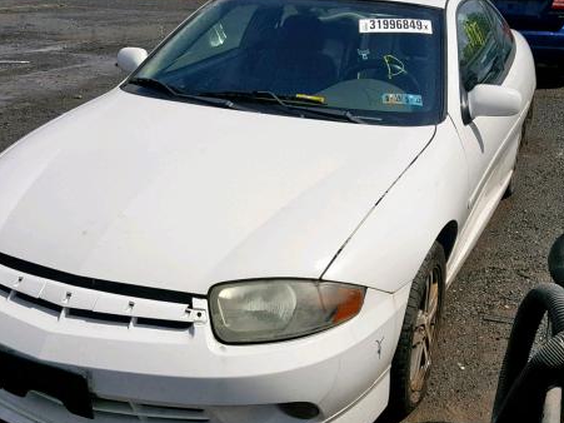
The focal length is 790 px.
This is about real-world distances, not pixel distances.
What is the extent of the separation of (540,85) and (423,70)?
6.60 meters

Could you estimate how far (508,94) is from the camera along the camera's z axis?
11.8ft

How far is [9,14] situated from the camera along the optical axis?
17.4m

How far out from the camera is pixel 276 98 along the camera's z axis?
3.57 metres

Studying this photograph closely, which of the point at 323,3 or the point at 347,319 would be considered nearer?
the point at 347,319

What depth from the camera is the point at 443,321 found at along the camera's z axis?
3656 millimetres

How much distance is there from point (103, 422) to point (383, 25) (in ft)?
7.70

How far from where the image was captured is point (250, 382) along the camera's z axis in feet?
7.50

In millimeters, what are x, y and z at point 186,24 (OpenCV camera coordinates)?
(-516, -1015, 4316)

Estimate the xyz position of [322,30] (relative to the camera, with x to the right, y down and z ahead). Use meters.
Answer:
(0.20, -0.89, 3.92)

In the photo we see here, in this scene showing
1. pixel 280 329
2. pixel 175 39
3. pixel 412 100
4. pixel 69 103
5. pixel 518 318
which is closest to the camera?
pixel 518 318

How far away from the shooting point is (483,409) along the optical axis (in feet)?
10.4

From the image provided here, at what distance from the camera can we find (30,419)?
8.35 ft

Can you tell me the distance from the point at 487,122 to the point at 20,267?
239 centimetres

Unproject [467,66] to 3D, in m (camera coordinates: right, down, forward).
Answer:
(0.92, -0.71, 3.90)

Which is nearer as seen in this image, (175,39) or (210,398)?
(210,398)

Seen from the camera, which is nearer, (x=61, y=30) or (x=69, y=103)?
(x=69, y=103)

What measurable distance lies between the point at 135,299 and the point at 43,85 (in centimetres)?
750

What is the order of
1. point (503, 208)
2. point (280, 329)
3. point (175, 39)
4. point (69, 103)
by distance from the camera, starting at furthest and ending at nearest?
1. point (69, 103)
2. point (503, 208)
3. point (175, 39)
4. point (280, 329)

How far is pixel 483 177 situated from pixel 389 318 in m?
1.48

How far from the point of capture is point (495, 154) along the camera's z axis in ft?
13.6

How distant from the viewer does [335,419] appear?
2509 mm

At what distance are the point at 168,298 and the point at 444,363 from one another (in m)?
1.61
